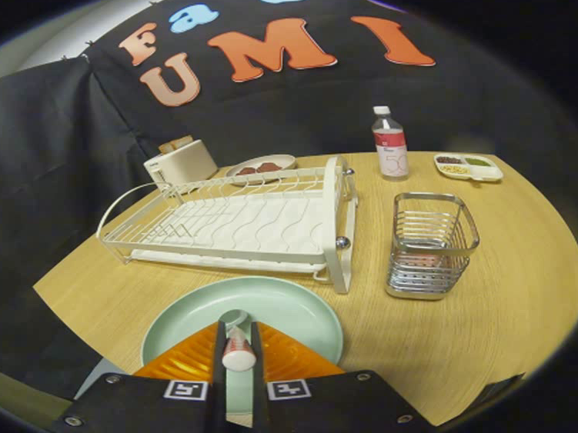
Query: Is the white dish rack located at (239, 222) more than 7.4 inches from where the picture was taken?
Result: yes
Query: Is there a pale green plate in view?
Result: yes
Query: Is the surface at (88, 221) located more distant from the camera compared to the surface at (377, 301)?
Result: yes
Query: Please estimate how far the surface at (295, 285) lies from the surface at (111, 348).
Result: about 10.8 inches
